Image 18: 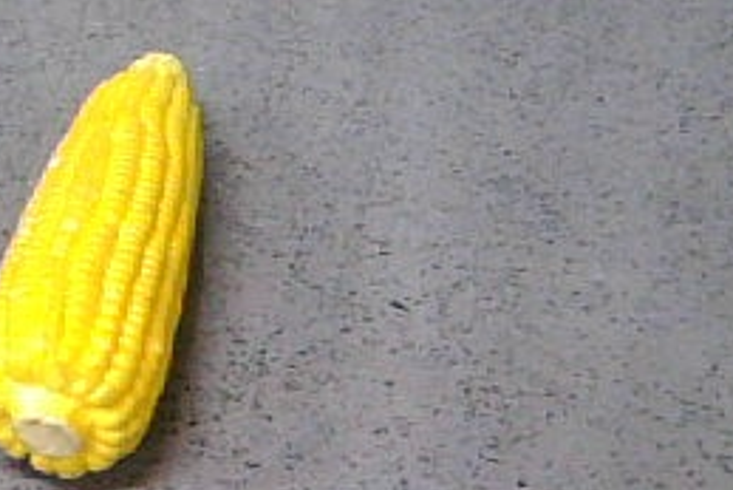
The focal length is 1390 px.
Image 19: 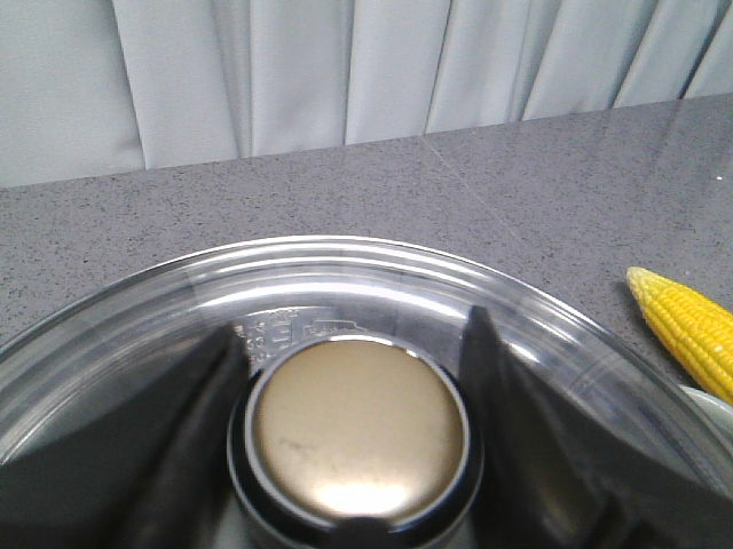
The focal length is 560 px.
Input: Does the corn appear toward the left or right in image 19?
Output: Right.
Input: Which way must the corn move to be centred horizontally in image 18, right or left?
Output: Right.
